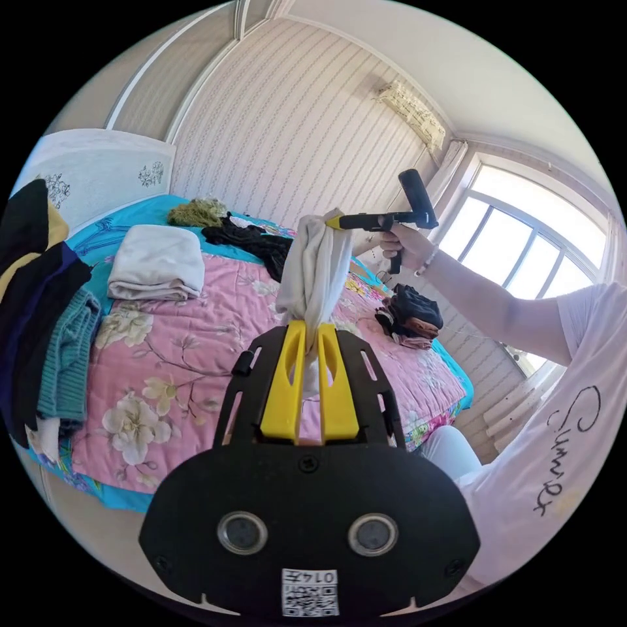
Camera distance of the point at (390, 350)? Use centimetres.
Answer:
Close to 83 centimetres.
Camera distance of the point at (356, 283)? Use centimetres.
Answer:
Close to 141 centimetres.
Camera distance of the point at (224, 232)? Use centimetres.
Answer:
Close to 91 centimetres.
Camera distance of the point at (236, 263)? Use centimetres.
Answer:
Close to 79 centimetres.
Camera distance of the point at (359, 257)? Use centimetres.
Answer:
Close to 224 centimetres.
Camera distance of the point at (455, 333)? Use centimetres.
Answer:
Close to 162 centimetres.
